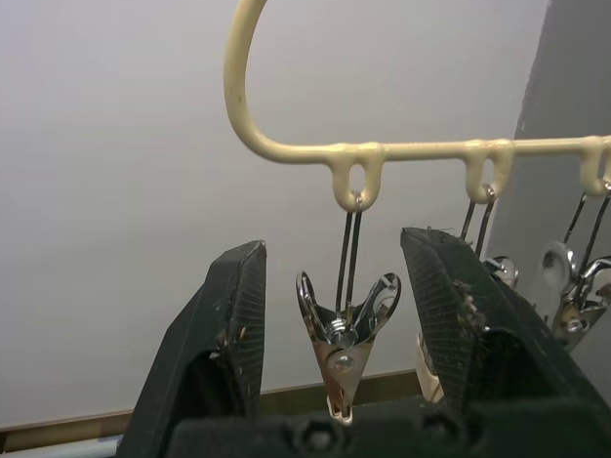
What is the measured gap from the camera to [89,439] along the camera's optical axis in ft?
3.037

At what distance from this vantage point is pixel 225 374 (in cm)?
6.7

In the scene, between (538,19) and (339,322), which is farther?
(538,19)

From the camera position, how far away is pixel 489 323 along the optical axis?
6.5cm

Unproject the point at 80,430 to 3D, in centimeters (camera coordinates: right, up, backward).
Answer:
(-53.9, -48.2, -91.9)

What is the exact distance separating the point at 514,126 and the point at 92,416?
1.196 metres

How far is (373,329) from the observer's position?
12.7 centimetres

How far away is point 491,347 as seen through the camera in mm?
65

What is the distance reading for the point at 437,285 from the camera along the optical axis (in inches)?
3.13

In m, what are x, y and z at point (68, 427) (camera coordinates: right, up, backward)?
(-0.561, -0.470, -0.910)

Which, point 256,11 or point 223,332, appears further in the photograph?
point 256,11

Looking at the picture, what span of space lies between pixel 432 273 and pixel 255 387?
44 mm

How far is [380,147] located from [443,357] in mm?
77

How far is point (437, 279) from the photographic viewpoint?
79mm

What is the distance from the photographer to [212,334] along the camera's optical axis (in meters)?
0.067

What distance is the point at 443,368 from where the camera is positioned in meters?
0.078

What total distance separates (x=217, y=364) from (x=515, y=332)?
0.051 metres

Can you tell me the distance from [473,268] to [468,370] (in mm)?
20

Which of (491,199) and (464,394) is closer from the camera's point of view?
(464,394)

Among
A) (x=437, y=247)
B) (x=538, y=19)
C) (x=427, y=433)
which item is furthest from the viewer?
(x=538, y=19)

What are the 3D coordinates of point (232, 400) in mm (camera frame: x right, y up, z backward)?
(-13, -31, -70)

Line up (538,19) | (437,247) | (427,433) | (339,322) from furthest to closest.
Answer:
(538,19), (339,322), (437,247), (427,433)

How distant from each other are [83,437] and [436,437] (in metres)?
1.143
